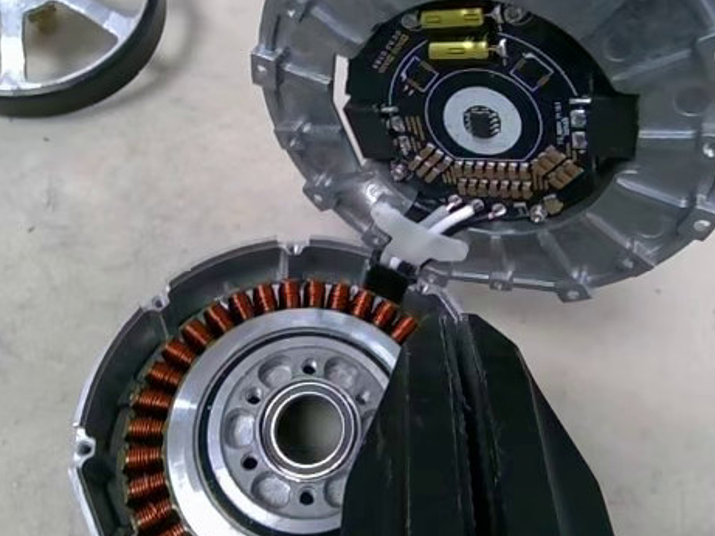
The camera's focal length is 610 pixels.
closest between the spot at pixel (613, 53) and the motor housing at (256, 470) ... spot at pixel (613, 53)
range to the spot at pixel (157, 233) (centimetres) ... 18.0
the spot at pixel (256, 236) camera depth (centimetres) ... 18.3
